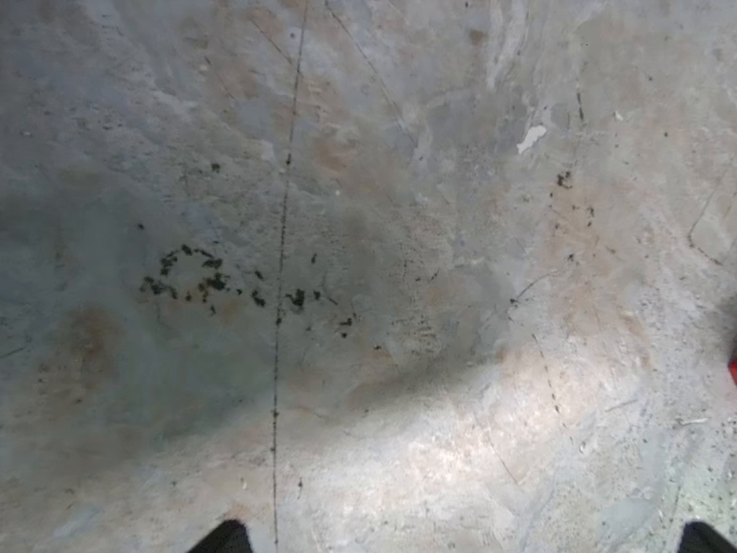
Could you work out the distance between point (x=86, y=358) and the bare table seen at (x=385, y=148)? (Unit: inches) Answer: It comes to 3.8 inches.
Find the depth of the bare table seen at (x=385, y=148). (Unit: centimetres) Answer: About 13.7 centimetres from the camera.
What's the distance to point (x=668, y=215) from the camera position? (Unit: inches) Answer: The camera is 5.6 inches from point (x=668, y=215).
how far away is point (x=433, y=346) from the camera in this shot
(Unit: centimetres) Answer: I'd estimate 14.2 centimetres.
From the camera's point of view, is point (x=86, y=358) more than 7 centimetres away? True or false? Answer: True
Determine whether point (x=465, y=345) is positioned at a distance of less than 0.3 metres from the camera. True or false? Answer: True
